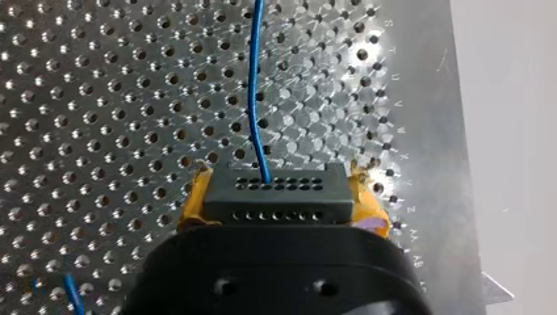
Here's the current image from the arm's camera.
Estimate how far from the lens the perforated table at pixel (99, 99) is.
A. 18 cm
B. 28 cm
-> B. 28 cm
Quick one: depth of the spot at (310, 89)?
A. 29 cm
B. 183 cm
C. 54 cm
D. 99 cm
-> A. 29 cm
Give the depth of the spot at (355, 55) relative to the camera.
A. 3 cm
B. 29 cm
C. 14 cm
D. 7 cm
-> B. 29 cm
